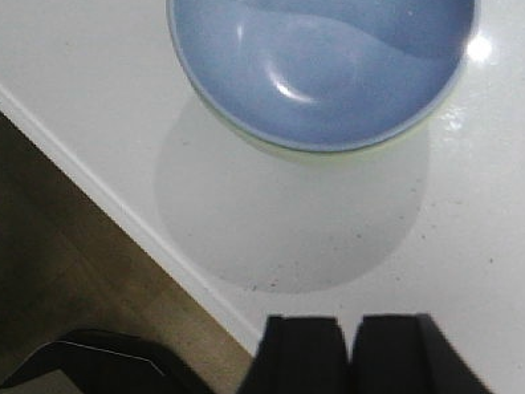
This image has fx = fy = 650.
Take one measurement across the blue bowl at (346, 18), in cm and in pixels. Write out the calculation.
Physical size ≈ 13.2 cm
Endpoints: (169, 18), (472, 18)
Apparent size = 472 - 169 = 303 px
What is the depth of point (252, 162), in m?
0.338
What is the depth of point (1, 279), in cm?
105.7
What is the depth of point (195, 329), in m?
1.030
